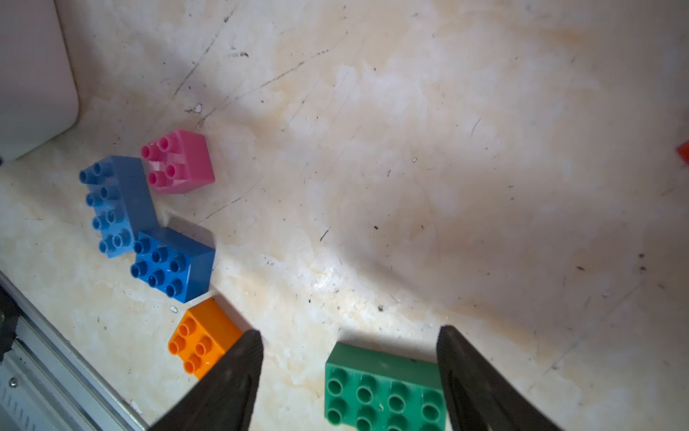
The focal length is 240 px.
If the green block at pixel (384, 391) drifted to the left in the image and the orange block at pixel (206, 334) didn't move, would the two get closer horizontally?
yes
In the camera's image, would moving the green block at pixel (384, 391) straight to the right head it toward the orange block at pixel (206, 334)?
no
